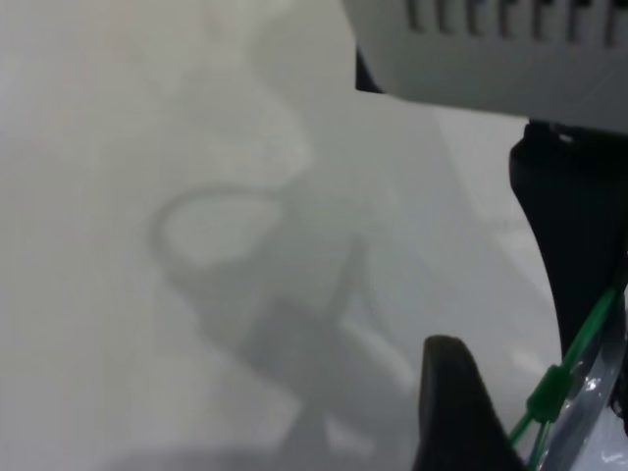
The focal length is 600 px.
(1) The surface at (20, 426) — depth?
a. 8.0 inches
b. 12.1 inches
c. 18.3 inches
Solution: a
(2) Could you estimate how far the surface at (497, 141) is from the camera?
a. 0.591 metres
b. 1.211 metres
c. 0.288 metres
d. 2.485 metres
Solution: c
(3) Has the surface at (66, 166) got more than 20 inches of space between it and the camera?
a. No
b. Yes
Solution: a
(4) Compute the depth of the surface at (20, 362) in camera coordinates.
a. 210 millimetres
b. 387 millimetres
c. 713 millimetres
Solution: a
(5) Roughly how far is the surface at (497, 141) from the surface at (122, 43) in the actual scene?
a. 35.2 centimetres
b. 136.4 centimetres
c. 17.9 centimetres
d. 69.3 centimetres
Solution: c
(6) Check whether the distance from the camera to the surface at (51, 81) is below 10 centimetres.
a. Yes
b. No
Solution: b
